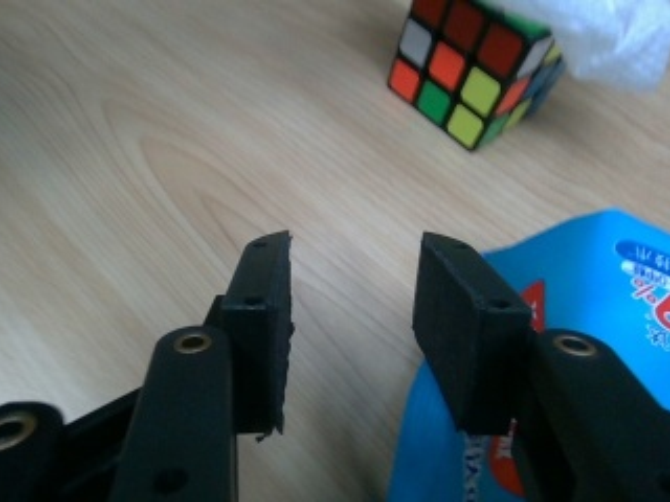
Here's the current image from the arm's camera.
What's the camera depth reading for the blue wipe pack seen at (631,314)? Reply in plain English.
From the lens, the blue wipe pack seen at (631,314) is about 101 mm away.
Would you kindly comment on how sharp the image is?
The image is somewhat soft and grainy, without crisp fine detail.
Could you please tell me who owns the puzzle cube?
I'm sorry, but I can't tell who owns it from the photo.
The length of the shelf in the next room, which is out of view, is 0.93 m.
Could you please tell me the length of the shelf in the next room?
It is 0.93 m.
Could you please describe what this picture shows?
A black two-fingered gripper is held open above a light wood-grain surface, with a blue printed packet on the right and a puzzle cube and a crumpled white item near the top.
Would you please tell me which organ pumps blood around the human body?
The heart.
